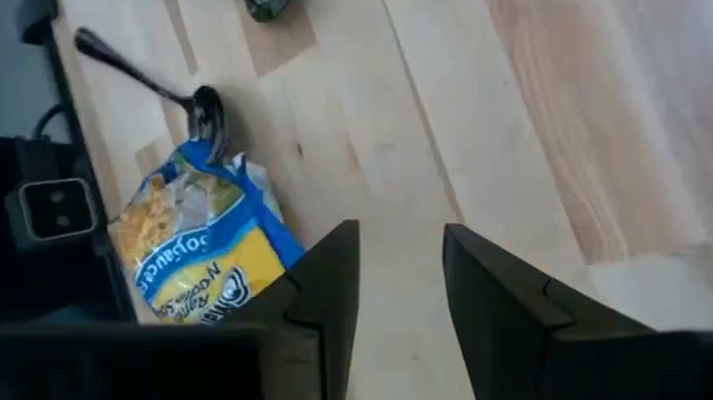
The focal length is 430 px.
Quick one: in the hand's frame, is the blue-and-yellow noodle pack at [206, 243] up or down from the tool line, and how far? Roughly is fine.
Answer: In gripper coordinates, the vertical correction needed to align with the blue-and-yellow noodle pack at [206, 243] is 6 cm down.
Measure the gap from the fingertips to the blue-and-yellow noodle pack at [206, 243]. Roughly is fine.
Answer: The blue-and-yellow noodle pack at [206, 243] is 15 cm away.
